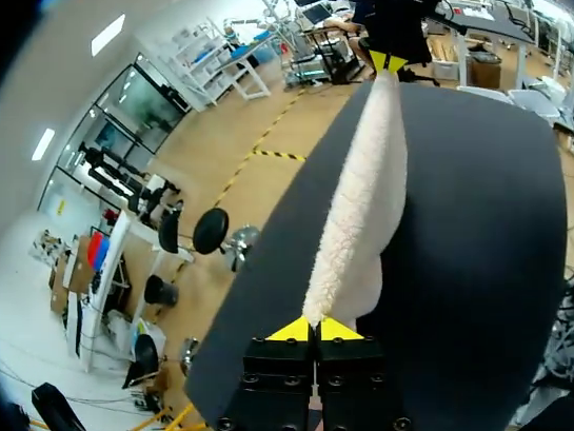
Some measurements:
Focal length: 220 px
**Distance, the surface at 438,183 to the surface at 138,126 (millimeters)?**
It comes to 5129 mm.

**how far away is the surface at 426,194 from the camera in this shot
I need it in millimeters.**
Maybe 385 mm.

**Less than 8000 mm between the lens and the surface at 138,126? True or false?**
True

